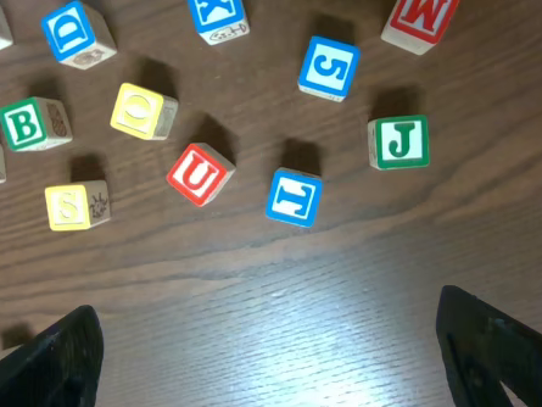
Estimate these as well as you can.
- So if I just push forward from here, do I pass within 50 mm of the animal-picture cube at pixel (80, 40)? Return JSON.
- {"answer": false}
